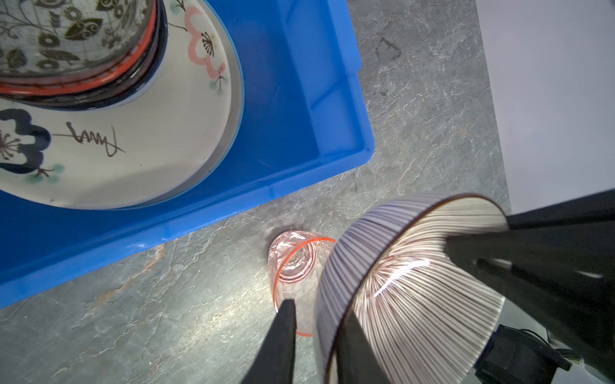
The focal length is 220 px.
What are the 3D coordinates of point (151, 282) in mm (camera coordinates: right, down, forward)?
(-168, 92, 227)

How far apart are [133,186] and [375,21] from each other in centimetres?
36.3

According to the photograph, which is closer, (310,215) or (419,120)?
(310,215)

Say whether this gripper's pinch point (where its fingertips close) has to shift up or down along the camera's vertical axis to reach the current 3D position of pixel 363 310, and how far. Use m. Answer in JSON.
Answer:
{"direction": "down", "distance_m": 0.024}

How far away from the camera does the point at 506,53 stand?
39.6cm

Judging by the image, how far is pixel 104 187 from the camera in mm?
176

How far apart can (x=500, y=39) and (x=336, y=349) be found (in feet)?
1.838

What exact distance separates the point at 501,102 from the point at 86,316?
682 mm

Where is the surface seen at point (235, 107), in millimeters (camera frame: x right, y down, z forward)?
(-72, -72, 206)

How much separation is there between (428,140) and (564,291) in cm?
29.9

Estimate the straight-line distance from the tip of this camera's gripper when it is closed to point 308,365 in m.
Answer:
0.265

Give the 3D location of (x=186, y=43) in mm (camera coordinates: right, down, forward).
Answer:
(-114, -124, 197)

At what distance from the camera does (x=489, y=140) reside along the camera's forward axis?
1.401 feet

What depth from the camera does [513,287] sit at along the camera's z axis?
4.24 inches

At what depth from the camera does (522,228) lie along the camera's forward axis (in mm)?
104

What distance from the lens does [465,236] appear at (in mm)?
121

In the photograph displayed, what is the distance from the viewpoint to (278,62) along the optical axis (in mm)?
264

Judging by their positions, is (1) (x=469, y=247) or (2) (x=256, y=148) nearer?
(1) (x=469, y=247)

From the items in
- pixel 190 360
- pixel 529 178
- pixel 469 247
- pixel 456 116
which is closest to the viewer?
pixel 469 247

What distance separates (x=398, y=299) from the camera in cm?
15.0

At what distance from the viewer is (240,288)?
26.0 centimetres

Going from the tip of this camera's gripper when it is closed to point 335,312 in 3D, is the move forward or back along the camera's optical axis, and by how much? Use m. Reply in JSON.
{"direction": "back", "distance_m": 0.022}

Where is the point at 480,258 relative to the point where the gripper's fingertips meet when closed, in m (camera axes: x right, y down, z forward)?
(0.090, -0.017, 0.020)

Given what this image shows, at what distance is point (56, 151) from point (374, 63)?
36.2cm

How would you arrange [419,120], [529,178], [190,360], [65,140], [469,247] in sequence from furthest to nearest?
[529,178]
[419,120]
[190,360]
[65,140]
[469,247]

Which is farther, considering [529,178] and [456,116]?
[529,178]

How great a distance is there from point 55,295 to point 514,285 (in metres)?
0.354
